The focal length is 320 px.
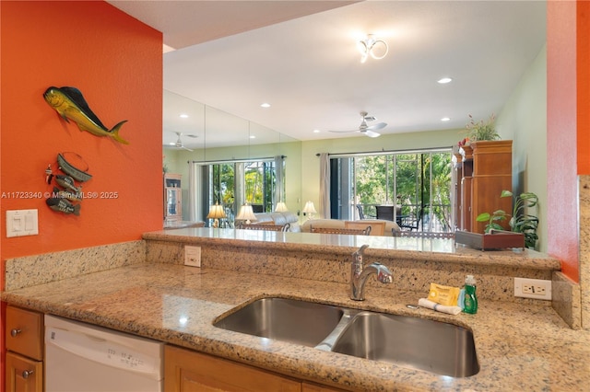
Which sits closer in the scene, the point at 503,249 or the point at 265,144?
the point at 503,249

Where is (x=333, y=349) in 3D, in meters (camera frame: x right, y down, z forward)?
(0.12, 0.47, 0.98)

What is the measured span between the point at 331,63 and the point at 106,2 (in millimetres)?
2082

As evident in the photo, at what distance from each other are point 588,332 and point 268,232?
147cm

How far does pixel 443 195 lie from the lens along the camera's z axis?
6871 millimetres

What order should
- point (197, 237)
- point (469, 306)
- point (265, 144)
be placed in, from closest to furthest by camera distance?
point (469, 306) < point (197, 237) < point (265, 144)

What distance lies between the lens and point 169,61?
10.3 feet

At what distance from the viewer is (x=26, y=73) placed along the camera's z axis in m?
1.36

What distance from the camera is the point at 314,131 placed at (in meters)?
6.68

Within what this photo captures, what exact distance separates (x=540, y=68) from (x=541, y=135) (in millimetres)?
641

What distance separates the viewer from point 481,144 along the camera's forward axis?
3.55 meters

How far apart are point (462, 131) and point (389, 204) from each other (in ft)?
7.01

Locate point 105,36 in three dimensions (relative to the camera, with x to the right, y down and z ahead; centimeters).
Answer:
(-101, -85, 169)

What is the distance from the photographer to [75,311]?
3.67ft

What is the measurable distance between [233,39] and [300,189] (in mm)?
5365

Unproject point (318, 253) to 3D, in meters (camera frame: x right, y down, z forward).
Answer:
(0.11, 0.27, 1.47)

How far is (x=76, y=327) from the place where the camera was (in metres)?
1.13

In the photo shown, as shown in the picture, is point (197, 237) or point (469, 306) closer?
point (469, 306)

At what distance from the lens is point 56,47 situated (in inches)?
57.8

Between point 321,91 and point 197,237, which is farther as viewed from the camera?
point 321,91

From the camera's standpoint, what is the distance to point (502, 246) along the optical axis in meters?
1.26

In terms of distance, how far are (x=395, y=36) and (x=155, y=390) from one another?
2.90 metres

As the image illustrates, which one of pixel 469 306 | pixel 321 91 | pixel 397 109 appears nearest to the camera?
pixel 469 306
